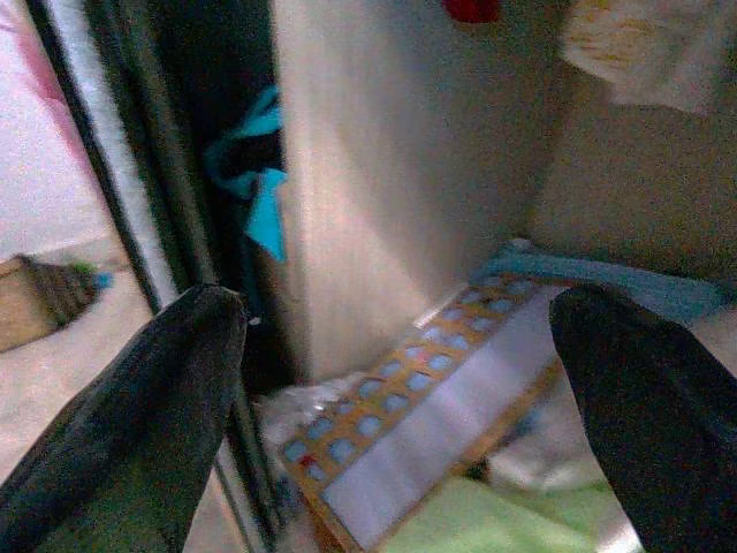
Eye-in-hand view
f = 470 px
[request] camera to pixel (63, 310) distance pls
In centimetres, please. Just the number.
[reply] 107.6
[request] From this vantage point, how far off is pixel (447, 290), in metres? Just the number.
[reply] 0.702
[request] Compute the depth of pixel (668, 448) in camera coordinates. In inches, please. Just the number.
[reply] 2.7
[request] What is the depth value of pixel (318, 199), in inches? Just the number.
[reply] 18.2
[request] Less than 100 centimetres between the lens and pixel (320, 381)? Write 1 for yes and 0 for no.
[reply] 1
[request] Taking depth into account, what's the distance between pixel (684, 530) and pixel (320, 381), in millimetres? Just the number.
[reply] 611
